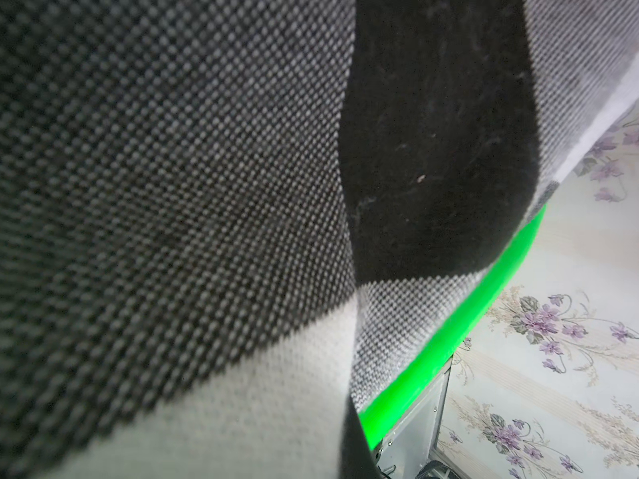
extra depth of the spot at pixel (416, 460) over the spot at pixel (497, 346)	80 mm
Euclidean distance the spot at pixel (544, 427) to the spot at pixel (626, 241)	294 mm
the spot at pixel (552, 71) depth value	70 mm
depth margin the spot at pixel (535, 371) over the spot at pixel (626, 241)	102 mm
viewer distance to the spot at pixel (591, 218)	326 mm
